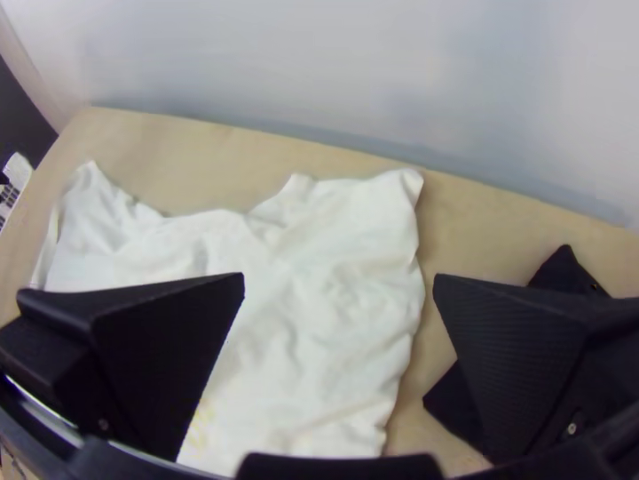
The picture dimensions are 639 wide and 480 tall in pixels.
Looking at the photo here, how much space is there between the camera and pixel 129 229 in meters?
0.351

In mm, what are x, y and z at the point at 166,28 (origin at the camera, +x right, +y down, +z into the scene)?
(-229, -292, 318)

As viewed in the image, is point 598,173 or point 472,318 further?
point 598,173

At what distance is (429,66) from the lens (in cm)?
25.5

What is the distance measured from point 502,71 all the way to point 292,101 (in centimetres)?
26.7

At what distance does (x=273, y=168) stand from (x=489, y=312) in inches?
12.26

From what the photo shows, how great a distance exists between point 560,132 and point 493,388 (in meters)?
0.321

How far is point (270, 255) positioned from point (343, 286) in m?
0.079

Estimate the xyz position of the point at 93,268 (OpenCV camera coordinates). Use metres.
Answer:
(-0.312, 0.049, 0.336)

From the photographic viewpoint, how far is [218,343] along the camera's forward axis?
90 millimetres

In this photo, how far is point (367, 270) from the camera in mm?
274

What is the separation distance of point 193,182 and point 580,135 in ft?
1.549

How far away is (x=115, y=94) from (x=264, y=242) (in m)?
0.570

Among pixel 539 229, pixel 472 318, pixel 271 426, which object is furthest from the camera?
pixel 539 229

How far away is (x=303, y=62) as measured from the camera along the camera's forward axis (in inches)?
12.33

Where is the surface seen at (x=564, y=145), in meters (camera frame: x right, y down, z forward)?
(0.281, -0.100, 0.253)

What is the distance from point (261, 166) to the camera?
352 mm

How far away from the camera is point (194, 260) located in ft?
1.023

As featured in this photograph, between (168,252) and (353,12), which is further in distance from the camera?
(168,252)

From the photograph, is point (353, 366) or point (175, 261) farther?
point (175, 261)

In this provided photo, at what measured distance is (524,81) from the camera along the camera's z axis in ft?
0.710

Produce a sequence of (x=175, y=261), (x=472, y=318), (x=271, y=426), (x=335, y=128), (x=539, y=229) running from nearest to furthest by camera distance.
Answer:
1. (x=472, y=318)
2. (x=271, y=426)
3. (x=539, y=229)
4. (x=175, y=261)
5. (x=335, y=128)

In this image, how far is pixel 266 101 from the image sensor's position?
0.396 meters
